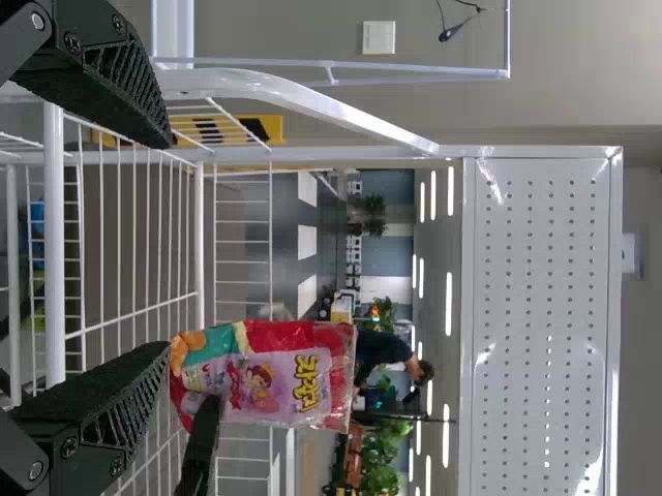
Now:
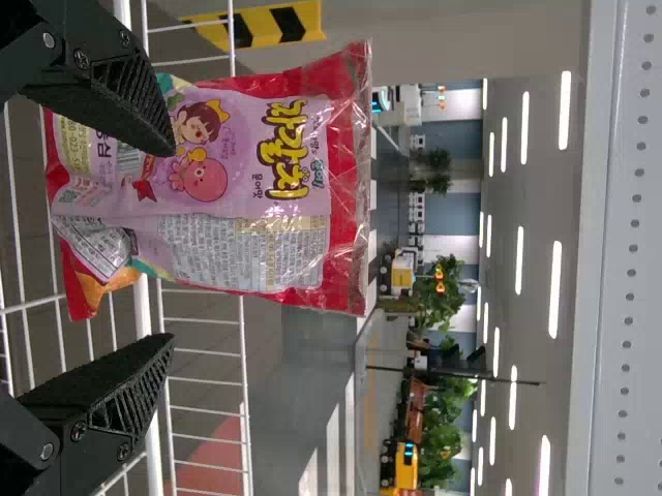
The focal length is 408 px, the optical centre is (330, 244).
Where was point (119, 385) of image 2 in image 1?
on the gripper
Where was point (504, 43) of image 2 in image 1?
hidden
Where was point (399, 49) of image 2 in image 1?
hidden
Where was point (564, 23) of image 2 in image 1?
[473, 146]
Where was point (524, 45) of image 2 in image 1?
hidden
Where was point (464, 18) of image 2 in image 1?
hidden
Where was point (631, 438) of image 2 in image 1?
out of view
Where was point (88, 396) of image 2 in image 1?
on the gripper
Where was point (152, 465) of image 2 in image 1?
out of view
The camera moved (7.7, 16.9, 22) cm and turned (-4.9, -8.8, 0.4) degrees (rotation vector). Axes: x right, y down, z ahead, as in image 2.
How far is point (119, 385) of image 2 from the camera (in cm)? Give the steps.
Same point in image 1: it moves with the camera, so can't triangulate
Depth by eye ≈ 12.8 cm
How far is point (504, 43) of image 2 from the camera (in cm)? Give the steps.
Same point in image 1: hidden, so can't triangulate
Depth by eye ≈ 144.7 cm
